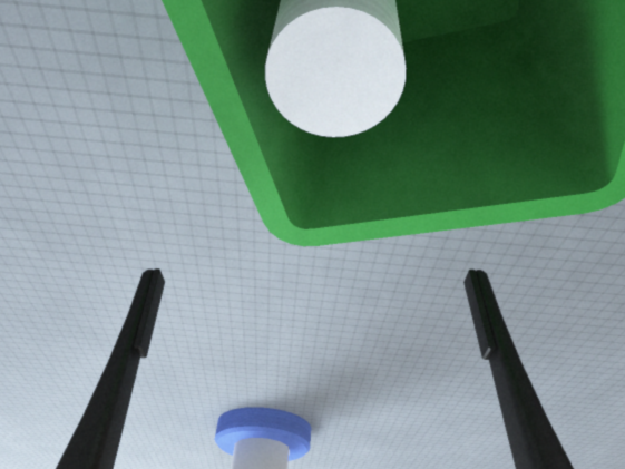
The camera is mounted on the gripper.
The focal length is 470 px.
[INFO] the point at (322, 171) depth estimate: 0.131 meters
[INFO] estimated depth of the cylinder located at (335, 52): 0.080 meters
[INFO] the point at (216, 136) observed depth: 0.206 meters
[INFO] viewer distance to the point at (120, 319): 0.323 meters
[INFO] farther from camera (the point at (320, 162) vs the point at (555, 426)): the point at (555, 426)
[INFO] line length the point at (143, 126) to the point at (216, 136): 0.032 meters
